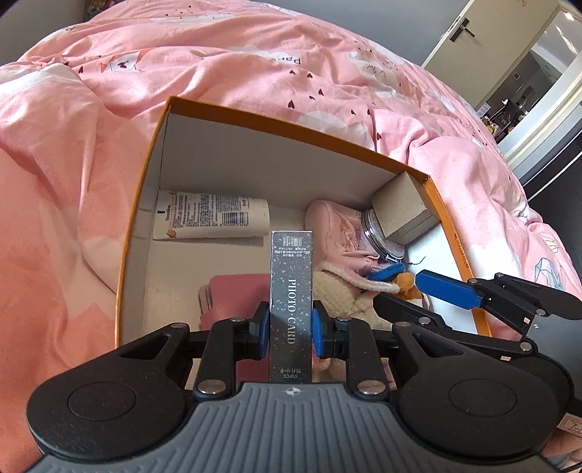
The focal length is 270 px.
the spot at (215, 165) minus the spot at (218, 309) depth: 3.6 cm
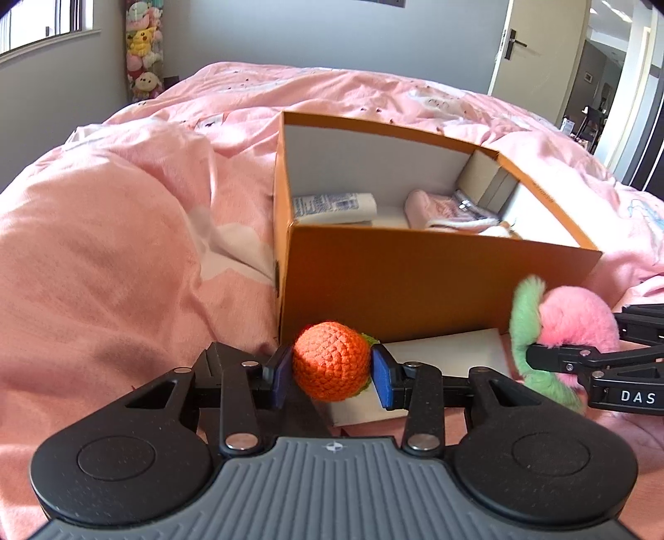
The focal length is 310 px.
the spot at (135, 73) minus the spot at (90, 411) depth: 131.6 cm
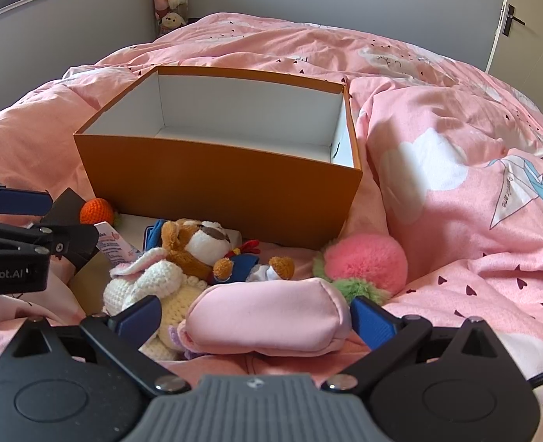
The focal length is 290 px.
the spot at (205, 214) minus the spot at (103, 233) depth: 7.1 cm
